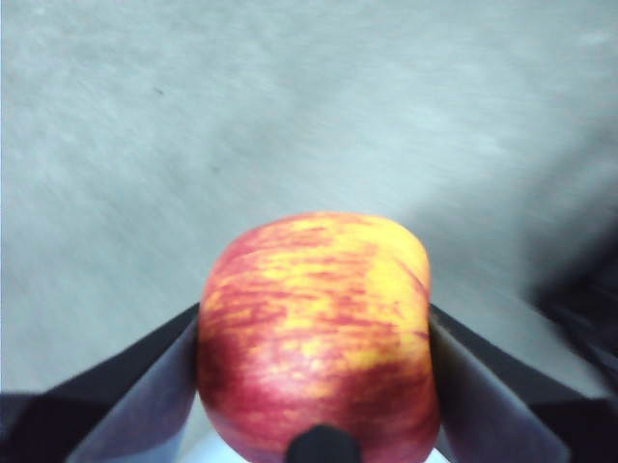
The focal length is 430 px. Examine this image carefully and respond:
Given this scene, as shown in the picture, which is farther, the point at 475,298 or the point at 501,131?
the point at 501,131

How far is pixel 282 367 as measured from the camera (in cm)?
8.9

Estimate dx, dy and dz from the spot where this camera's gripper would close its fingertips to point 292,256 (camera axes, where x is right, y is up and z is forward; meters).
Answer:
(-0.006, 0.020, -0.031)

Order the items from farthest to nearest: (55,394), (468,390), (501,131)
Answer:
(501,131) → (468,390) → (55,394)

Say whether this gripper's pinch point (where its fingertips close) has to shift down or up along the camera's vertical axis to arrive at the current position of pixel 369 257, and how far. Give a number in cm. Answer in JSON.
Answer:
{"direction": "up", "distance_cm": 2.0}

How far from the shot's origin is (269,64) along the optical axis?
31.8cm

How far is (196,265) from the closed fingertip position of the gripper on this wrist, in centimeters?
17.4

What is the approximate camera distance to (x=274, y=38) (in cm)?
32.2

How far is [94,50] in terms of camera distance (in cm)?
31.0

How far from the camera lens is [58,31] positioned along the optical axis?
311mm

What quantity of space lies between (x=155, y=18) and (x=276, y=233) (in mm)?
280

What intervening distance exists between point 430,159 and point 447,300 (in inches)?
3.96

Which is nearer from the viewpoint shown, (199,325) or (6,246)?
(199,325)

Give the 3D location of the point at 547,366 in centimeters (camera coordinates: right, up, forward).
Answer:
(15.6, -9.2, 29.6)

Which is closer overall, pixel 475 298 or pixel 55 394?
pixel 55 394

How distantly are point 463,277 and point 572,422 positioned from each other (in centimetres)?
24.2

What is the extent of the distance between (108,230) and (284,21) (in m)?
0.196

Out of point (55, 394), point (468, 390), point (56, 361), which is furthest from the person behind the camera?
point (56, 361)

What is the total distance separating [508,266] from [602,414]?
0.854 ft

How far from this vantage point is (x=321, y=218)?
0.375 feet

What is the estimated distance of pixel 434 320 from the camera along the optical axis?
117 mm

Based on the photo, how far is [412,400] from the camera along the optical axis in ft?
0.305

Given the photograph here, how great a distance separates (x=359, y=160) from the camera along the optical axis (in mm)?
310

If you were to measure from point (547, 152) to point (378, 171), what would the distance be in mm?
126

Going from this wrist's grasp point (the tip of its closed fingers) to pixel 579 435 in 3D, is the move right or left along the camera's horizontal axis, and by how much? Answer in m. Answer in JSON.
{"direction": "right", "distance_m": 0.040}

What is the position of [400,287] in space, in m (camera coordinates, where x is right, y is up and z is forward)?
(0.019, -0.013, 0.101)

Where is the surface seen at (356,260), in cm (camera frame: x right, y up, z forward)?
(0.9, -0.7, 10.1)
